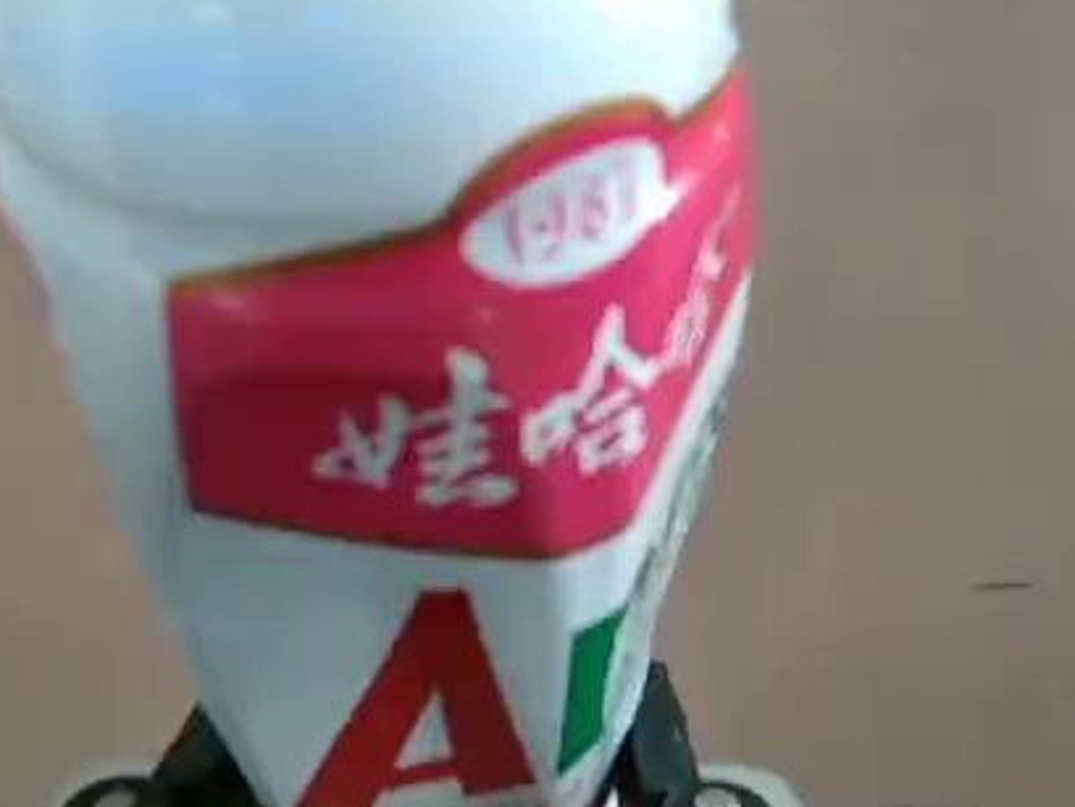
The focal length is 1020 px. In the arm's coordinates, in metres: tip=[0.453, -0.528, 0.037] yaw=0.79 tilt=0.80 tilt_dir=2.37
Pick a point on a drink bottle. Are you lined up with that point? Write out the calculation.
Drink bottle: at (421, 337)
Spot straight below the gripper: (450, 707)
Offset right in the picture ≈ 0.007 m, ignoring height (the point only appears left of the landing spot because of the viewpoint)
Offset up in the picture ≈ -0.018 m, ignoring height (the point only appears above the landing spot because of the viewpoint)
Picture right, in the arm's axes = (cos(yaw), sin(yaw)) = (cos(0.79), sin(0.79)) = (0.704, 0.710)
Picture up, in the arm's axes = (-sin(yaw), cos(yaw)) = (-0.710, 0.704)
Move = offset right × picture right + offset up × picture up = 0.007 × (0.704, 0.710) + (-0.018) × (-0.710, 0.704) = (0.018, -0.008) m
Target = tip + move = (0.453, -0.528) + (0.018, -0.008) = (0.471, -0.536) m
Distance to move = √(0.018² + (-0.008)²) = 0.01970 m
Lined up (within 0.02 m)? 0.01970 < 0.02, so yes
